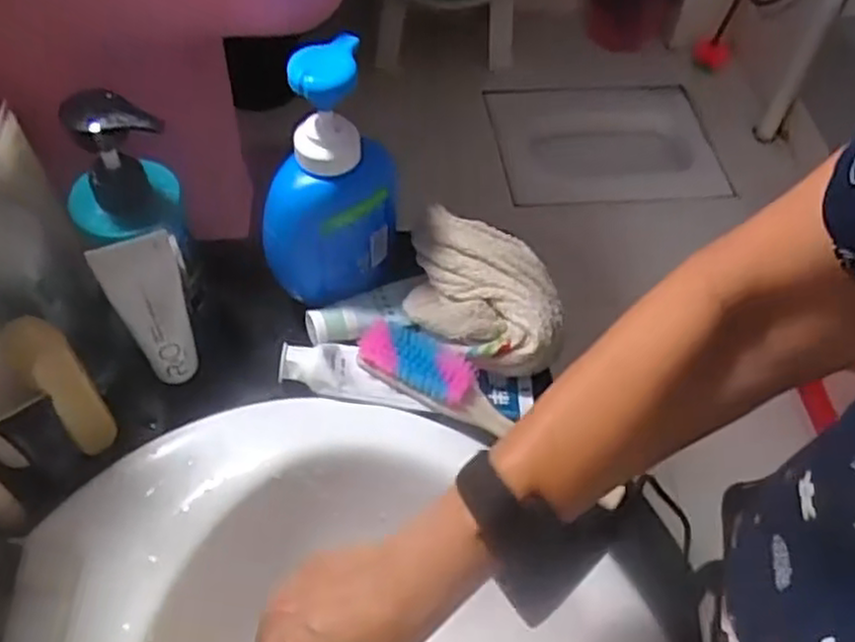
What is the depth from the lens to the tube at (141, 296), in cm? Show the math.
Opposite edges: (130, 238), (179, 384)
Actual size across the line of sight ≈ 10.7 cm
Apparent size = √((179 - 130)² + (384 - 238)²) = 154 px
Focal length ≈ 760 px
Depth = focal length × actual size / apparent size = 760 × 10.7 / 154 = 52.8 cm
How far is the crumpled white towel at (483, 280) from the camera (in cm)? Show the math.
Opposite edges: (412, 243), (563, 312)
Actual size across the line of sight ≈ 12.9 cm
Apparent size = √((563 - 412)² + (312 - 243)²) = 166 px
Depth = focal length × actual size / apparent size = 760 × 12.9 / 166 = 59.1 cm
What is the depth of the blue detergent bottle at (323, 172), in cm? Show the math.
Opposite edges: (329, 40), (329, 304)
Actual size across the line of sight ≈ 19.5 cm
Apparent size = 304 - 40 = 264 px
Depth = focal length × actual size / apparent size = 760 × 19.5 / 264 = 56.1 cm
